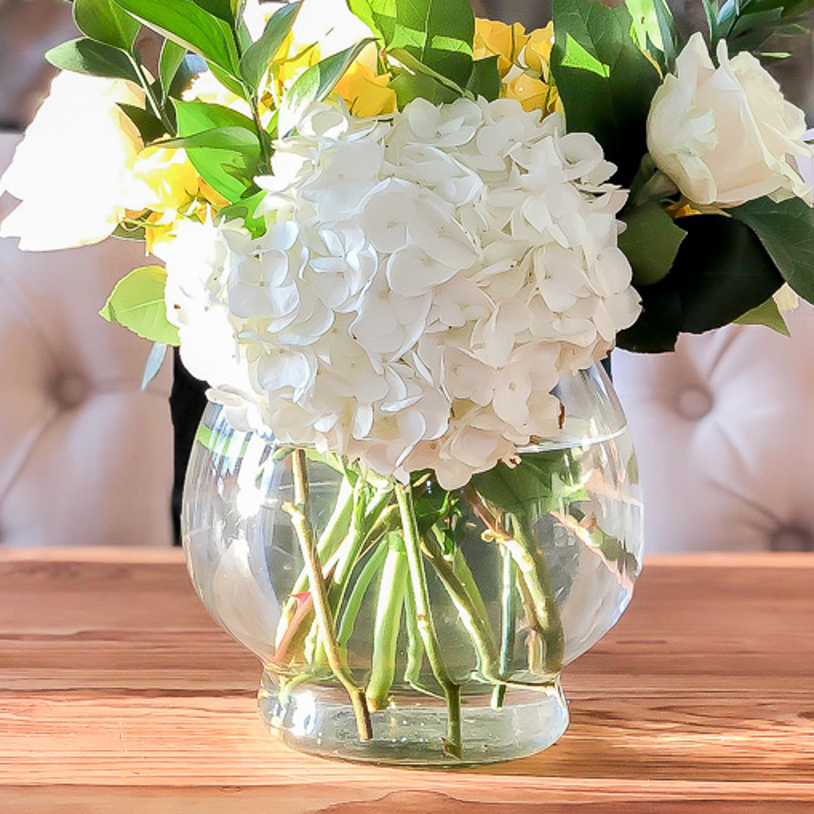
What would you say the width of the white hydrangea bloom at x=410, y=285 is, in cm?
Approximately 15.4 centimeters.

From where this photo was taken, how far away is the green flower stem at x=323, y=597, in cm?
Approximately 89.6 centimeters.

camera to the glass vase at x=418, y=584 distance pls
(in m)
Approximately 0.887 meters.

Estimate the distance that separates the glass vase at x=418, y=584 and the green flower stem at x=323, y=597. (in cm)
Approximately 3.6 centimeters.

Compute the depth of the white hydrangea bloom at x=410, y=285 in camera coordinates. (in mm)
Approximately 810 millimeters.

